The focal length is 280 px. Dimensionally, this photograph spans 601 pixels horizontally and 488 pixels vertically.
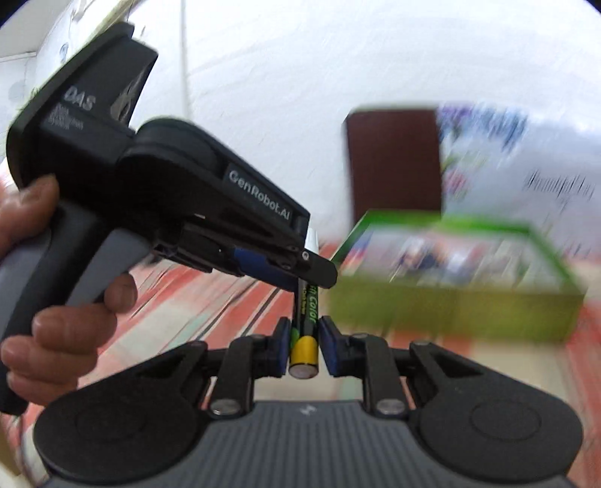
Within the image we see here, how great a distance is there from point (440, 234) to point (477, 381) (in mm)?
354

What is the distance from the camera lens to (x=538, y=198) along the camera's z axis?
353 mm

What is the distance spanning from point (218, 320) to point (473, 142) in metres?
0.464

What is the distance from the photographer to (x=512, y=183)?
36.5 centimetres

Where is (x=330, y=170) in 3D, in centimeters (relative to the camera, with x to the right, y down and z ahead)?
(4.2, -16.2, 50.2)

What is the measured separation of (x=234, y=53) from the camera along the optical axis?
0.460m

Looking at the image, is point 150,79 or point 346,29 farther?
point 150,79

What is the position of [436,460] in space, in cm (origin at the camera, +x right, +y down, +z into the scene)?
(2.4, 3.8, 3.8)

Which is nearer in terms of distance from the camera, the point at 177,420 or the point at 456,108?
the point at 177,420

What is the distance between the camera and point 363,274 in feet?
0.819

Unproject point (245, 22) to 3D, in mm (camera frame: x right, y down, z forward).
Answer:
(-133, -499, 421)

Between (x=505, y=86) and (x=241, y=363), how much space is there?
0.545 meters

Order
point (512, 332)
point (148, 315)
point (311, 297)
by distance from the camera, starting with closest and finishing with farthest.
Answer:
1. point (311, 297)
2. point (512, 332)
3. point (148, 315)

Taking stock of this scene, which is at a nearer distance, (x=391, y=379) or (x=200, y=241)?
(x=391, y=379)

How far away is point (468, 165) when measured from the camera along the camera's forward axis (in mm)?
386

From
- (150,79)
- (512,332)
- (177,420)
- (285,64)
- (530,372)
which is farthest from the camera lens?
(150,79)

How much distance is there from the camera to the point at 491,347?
0.719ft

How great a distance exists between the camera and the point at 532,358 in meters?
0.191

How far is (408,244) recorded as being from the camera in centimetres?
35.4

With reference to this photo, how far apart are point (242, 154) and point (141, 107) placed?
38.0cm

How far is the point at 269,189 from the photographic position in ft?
0.336

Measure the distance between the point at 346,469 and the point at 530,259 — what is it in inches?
15.95

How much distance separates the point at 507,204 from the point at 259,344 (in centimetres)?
47.5
